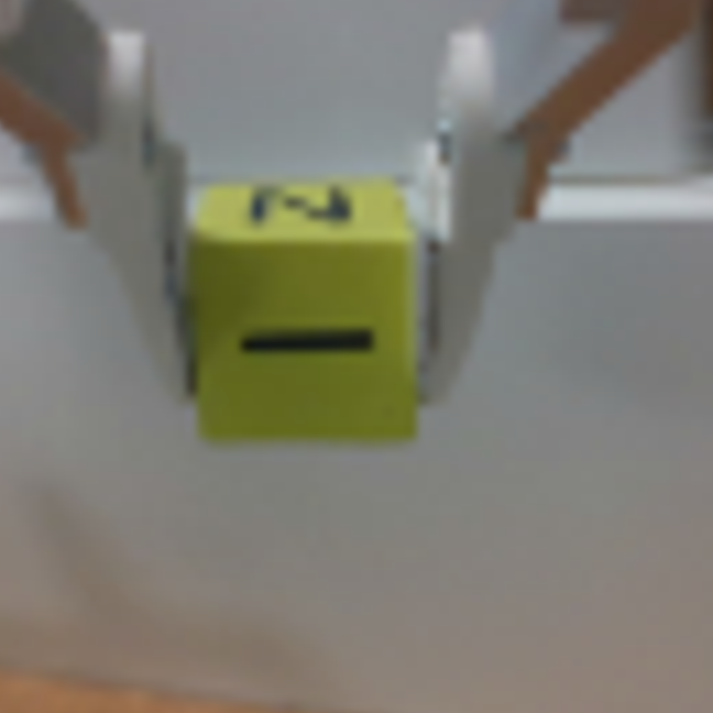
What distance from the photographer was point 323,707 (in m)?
0.482

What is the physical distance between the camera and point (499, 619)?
43.0 cm

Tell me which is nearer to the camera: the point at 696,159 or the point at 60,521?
the point at 696,159

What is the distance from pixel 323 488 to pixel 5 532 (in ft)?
0.489

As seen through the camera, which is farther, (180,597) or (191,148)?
(180,597)

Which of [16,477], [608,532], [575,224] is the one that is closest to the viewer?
[575,224]

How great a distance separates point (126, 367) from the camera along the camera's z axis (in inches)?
16.16

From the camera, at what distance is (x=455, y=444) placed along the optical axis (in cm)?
39.0

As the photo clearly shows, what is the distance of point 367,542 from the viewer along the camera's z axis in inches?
16.79

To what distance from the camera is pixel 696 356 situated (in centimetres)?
34.7

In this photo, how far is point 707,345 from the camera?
13.55 inches

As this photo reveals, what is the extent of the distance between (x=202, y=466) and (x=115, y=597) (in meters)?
0.093

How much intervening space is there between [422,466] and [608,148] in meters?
0.126

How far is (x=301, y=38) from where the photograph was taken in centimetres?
34.5

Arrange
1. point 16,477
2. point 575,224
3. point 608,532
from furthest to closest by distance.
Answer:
point 16,477 → point 608,532 → point 575,224

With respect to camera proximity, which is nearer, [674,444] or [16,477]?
[674,444]

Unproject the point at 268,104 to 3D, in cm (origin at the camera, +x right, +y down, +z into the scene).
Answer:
(-2.7, -7.9, 35.9)

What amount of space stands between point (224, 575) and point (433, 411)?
12.7 centimetres

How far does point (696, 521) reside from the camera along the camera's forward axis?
381 millimetres

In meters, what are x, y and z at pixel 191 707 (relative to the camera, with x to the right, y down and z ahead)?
(-0.071, 0.151, 0.499)

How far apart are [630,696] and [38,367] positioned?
24.9 cm

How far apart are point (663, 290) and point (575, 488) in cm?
8.1

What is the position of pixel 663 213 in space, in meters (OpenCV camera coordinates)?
(0.087, -0.041, 0.329)
